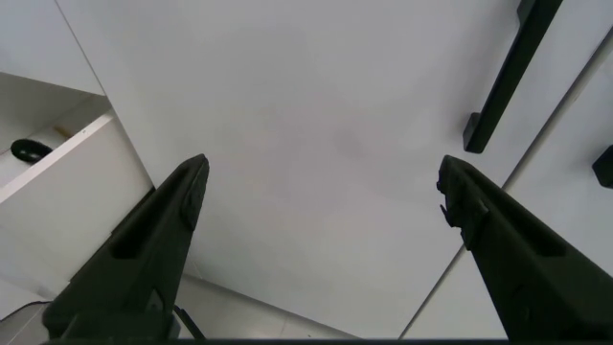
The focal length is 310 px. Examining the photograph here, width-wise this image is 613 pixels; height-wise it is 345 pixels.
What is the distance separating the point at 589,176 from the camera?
21.0 centimetres

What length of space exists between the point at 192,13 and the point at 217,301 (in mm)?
539

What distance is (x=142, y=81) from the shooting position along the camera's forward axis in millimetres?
308

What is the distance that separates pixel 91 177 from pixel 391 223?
354 mm

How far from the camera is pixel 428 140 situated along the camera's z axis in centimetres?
23.7

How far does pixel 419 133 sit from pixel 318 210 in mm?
146

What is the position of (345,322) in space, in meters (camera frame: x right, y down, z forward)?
(0.067, 0.244, 0.508)

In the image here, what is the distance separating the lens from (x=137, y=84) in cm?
31.3

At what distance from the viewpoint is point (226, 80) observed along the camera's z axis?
26.9 centimetres

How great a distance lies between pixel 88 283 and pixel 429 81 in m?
0.211

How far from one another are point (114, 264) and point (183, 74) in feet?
0.813

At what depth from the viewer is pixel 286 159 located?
309mm

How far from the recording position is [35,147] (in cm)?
52.2

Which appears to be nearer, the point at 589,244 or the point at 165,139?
the point at 589,244

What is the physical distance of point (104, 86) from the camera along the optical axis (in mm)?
334

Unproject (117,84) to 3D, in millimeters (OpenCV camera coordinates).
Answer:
(-195, -92, 324)

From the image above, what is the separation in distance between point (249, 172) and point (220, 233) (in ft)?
0.560

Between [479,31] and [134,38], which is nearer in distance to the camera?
[479,31]

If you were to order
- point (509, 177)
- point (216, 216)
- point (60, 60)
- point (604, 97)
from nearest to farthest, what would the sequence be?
1. point (604, 97)
2. point (509, 177)
3. point (60, 60)
4. point (216, 216)

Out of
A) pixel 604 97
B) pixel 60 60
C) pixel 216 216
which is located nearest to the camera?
pixel 604 97

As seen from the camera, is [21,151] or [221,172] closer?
[221,172]

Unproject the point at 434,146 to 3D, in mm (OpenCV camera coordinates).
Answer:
(99, -20, 238)

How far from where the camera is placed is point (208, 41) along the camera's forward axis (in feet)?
0.816
